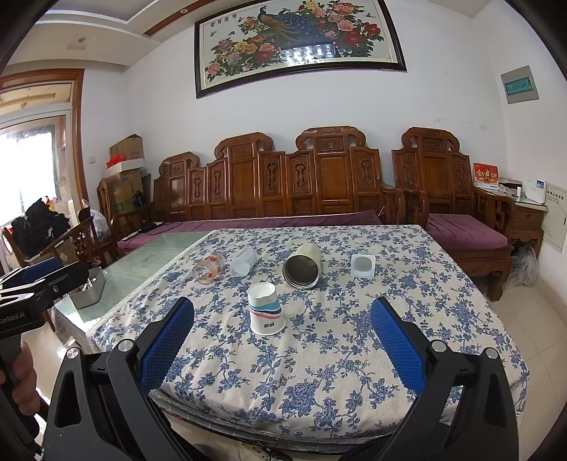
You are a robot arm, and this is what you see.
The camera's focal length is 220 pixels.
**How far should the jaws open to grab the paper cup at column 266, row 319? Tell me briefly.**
About 57 mm, judging by the image.

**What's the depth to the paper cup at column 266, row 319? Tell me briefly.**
It's about 386 mm away.

